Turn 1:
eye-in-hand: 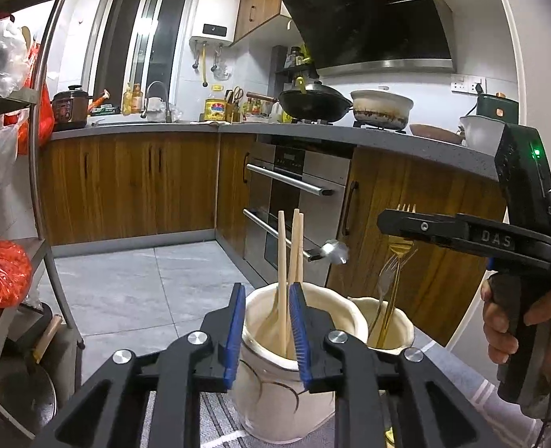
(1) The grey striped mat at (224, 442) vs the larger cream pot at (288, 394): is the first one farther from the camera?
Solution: Yes
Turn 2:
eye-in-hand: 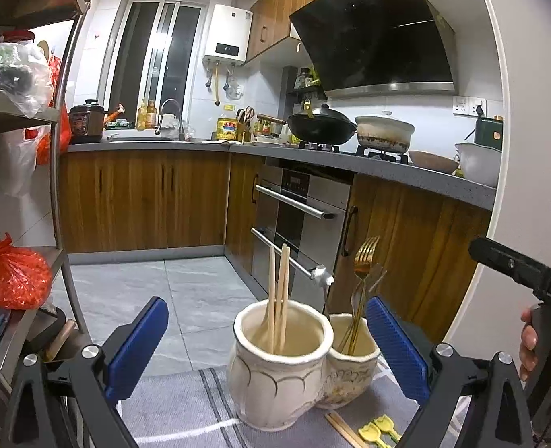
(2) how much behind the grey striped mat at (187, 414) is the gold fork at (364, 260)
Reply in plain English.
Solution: By about 3.3 inches.
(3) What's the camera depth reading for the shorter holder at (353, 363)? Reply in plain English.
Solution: About 8.1 inches from the camera.
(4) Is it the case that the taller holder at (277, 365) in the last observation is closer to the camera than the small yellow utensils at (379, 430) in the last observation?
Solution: Yes
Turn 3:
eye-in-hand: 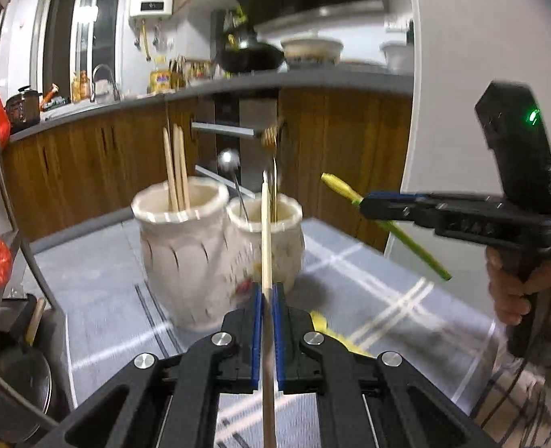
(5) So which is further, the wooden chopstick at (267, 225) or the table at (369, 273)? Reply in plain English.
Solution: The table, it's more distant.
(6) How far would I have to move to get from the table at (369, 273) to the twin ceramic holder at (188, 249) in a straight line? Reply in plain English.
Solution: Straight line: 9.7 inches.
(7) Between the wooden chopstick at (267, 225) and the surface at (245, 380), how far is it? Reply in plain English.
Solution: It's about 4.2 inches.
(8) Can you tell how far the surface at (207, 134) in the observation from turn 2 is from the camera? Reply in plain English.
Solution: The depth is 76.7 inches.
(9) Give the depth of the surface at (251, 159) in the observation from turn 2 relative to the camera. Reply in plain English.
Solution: About 50.8 inches from the camera.
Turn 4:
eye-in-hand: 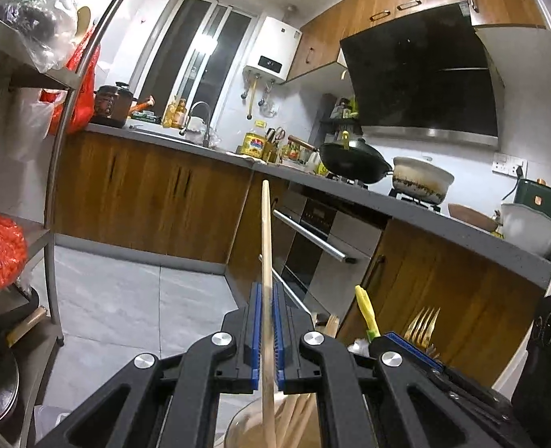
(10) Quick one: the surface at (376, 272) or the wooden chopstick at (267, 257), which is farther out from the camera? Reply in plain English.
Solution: The surface at (376, 272) is more distant.
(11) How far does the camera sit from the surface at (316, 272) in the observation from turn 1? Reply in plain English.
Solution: Depth: 31.6 inches.
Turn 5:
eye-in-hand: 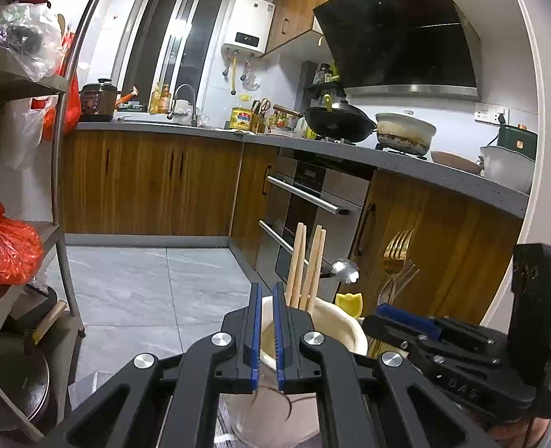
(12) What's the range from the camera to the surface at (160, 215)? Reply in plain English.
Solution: 56.8 inches or so.
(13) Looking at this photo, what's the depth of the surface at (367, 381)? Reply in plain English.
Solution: Somewhere near 2.5 inches.
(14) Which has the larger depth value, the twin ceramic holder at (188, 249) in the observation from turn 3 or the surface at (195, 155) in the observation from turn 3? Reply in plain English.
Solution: My answer is the surface at (195, 155) in the observation from turn 3.
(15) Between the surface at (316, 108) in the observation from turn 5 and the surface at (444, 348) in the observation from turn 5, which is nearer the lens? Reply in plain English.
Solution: The surface at (444, 348) in the observation from turn 5 is closer to the camera.
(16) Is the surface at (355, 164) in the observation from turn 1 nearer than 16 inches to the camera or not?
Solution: No
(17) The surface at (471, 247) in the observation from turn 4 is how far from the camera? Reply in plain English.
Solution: That's 13.8 inches.
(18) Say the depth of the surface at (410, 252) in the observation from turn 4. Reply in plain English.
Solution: Somewhere near 19.9 inches.
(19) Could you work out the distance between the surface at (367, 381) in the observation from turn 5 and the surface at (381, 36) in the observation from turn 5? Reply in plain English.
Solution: About 54.9 inches apart.
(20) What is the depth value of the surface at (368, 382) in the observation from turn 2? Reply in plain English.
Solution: Around 8.7 inches.
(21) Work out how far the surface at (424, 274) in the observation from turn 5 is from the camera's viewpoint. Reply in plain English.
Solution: Close to 18.7 inches.
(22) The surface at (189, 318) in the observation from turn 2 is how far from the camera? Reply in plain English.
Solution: The surface at (189, 318) in the observation from turn 2 sits about 42.3 inches away.
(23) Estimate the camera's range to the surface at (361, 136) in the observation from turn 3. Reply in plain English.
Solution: 19.7 inches, roughly.
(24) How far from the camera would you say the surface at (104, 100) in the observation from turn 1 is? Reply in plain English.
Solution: Depth: 57.8 inches.
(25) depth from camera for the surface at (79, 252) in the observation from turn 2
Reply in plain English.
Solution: 48.7 inches from the camera.
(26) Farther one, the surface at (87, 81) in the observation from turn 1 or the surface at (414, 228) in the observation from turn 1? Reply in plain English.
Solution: The surface at (87, 81) in the observation from turn 1.
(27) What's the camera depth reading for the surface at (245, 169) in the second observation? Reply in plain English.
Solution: The depth is 53.9 inches.
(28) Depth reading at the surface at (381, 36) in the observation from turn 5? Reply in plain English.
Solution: 35.3 inches from the camera.
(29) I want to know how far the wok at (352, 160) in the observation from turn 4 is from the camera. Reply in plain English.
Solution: The depth is 40.7 inches.
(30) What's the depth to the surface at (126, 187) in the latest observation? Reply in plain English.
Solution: Approximately 50.5 inches.
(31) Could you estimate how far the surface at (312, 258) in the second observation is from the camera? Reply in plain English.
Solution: Looks like 34.0 inches.
